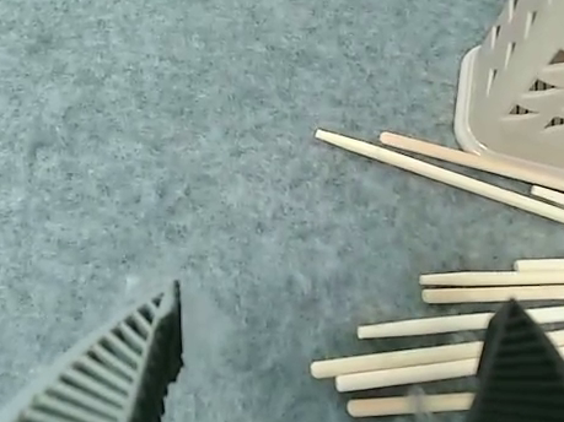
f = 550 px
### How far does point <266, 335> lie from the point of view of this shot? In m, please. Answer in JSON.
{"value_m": 0.189}

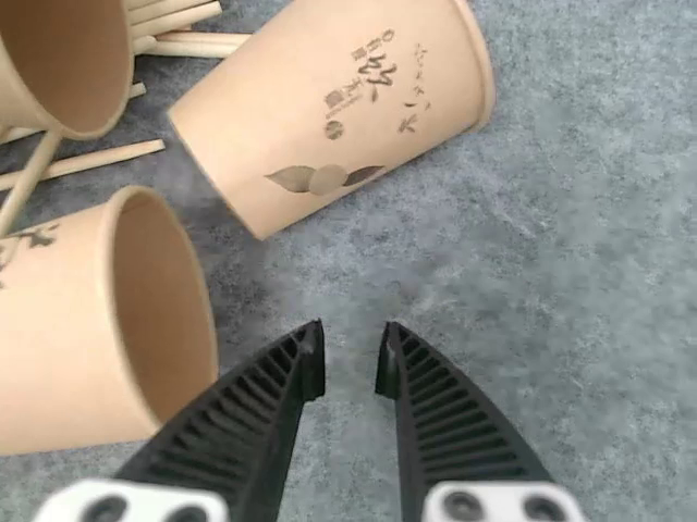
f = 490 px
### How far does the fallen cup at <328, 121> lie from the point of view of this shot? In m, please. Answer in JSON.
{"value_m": 0.142}

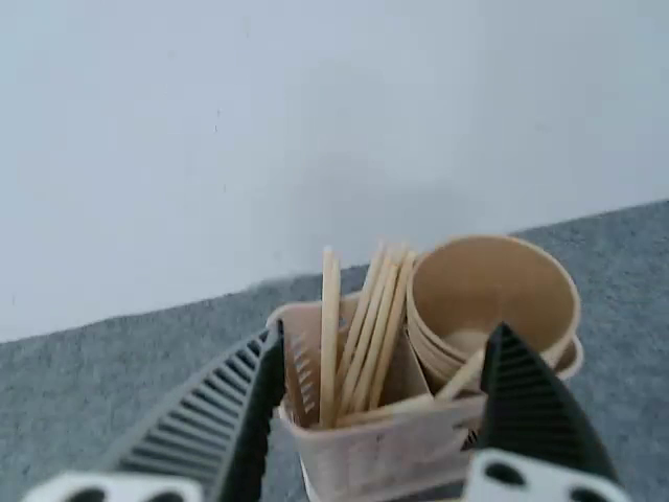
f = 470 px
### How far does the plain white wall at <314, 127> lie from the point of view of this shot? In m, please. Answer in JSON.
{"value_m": 0.343}

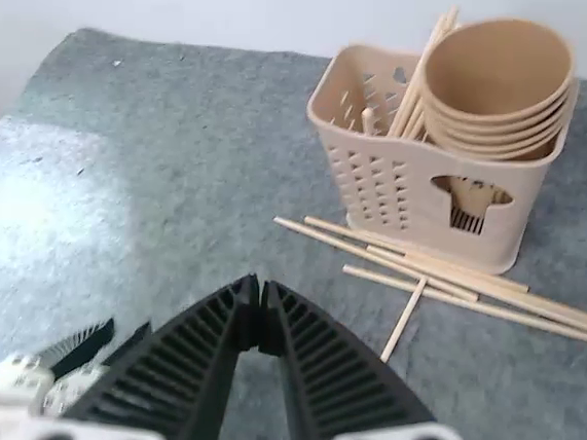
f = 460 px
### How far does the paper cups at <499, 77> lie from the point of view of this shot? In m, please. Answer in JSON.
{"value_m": 0.296}

